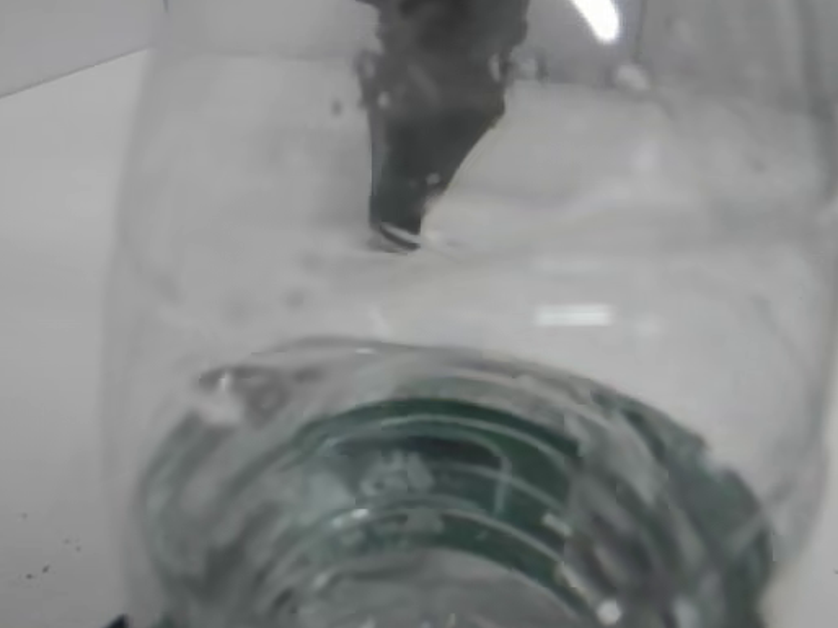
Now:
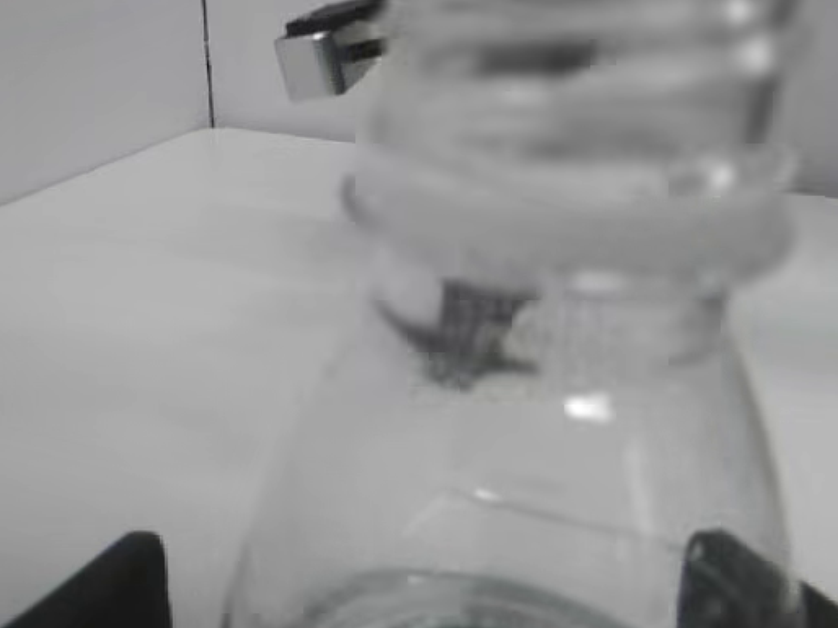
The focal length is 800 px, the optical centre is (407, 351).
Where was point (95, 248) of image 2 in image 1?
[38, 161]
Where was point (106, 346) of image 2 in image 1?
[50, 254]
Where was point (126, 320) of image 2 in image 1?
[71, 229]
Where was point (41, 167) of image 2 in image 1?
out of view
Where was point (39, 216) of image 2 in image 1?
out of view
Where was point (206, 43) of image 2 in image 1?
out of view
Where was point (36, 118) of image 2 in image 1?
out of view
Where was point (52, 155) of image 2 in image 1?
out of view
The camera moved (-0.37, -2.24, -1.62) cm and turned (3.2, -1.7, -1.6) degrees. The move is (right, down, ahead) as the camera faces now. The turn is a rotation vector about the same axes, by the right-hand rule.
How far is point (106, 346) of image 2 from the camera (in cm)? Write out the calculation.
Match in image 1: (50, 254)
Lens distortion: small
Without the rotation = (50, 254) rotated by (-3.2, 1.7, 1.6) degrees = (82, 291)
Shift in y = 291 - 346 = -55 px
Pixels from centre = 291 - 351 = -60 px
Depth = (focal length * move down - pixels from centre * move ahead) / shift = (800 * (-2.24) - (-60) * (-1.62)) / (-55) = (-1792 - 97.2) / (-55) = -1889.2 / (-55) = 34.3 cm
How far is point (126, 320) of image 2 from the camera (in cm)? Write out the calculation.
Match in image 1: (71, 229)
Lens distortion: small
Without the rotation = (71, 229) rotated by (-3.2, 1.7, 1.6) degrees = (104, 267)
Shift in y = 267 - 320 = -53 px
Pixels from centre = 267 - 351 = -84 px
Depth = (focal length * move down - pixels from centre * move ahead) / shift = (800 * (-2.24) - (-84) * (-1.62)) / (-53) = (-1792 - 136.08) / (-53) = -1928.08 / (-53) = 36.4 cm
